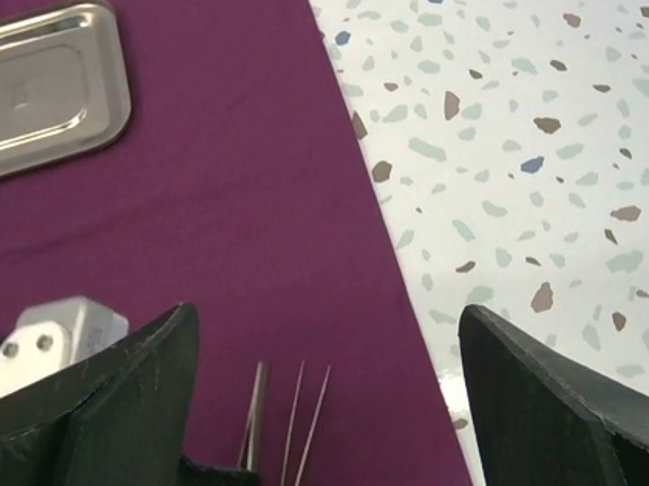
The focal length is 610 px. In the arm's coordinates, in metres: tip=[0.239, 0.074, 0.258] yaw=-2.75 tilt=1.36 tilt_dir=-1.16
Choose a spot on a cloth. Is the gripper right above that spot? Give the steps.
Cloth: pixel (231, 204)
Where the gripper would land: (376, 465)
Offset right in the picture ≈ -0.099 m
Offset up in the picture ≈ 0.182 m
Picture right, in the arm's axes = (cos(yaw), sin(yaw)) = (cos(-2.75), sin(-2.75)) = (-0.924, -0.382)
Picture up, in the arm's axes = (-sin(yaw), cos(yaw)) = (0.382, -0.924)
Move = offset right × picture right + offset up × picture up = -0.099 × (-0.924, -0.382) + 0.182 × (0.382, -0.924) = (0.161, -0.130) m
New position = tip + move = (0.239, 0.074) + (0.161, -0.130) = (0.400, -0.056) m
Distance to move = √(0.161² + (-0.130)²) = 0.207 m
Lined up (within 0.02 m)? 0.207 ≥ 0.02, so no
